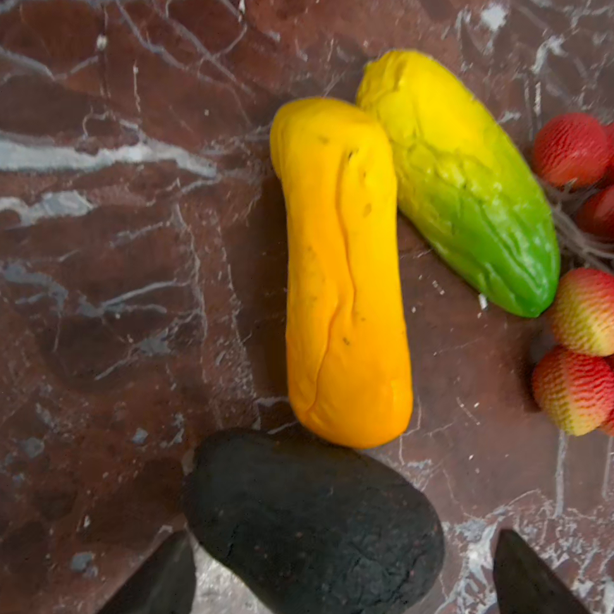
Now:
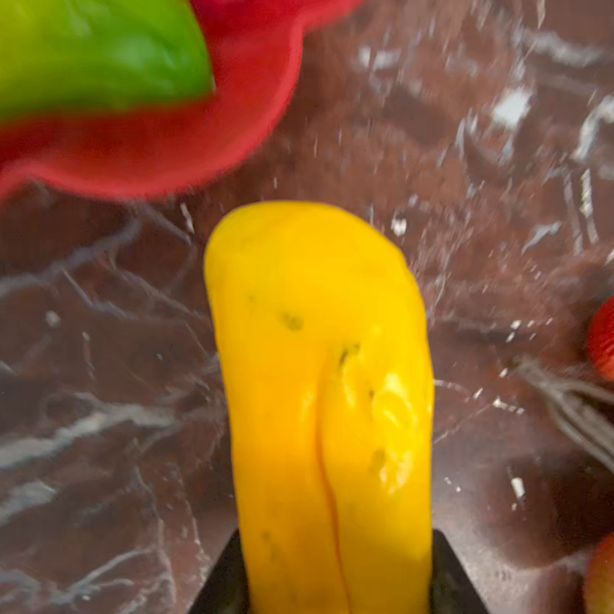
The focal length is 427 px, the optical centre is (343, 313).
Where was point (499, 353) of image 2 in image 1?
hidden
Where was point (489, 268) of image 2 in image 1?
hidden
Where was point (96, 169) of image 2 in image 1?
out of view
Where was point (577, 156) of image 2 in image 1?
[533, 70]
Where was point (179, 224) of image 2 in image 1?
[233, 1]
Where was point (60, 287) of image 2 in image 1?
[110, 14]
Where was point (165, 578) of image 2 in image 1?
[198, 313]
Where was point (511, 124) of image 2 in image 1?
[493, 28]
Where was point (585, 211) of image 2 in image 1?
[536, 111]
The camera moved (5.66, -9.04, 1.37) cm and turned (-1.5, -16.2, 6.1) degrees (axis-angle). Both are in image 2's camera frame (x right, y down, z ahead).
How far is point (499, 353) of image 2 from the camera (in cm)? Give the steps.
Same point in image 1: hidden, so can't triangulate
Depth by eye ≈ 18.4 cm
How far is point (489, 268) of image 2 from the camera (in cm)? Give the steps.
Same point in image 1: hidden, so can't triangulate
Depth by eye ≈ 18.8 cm
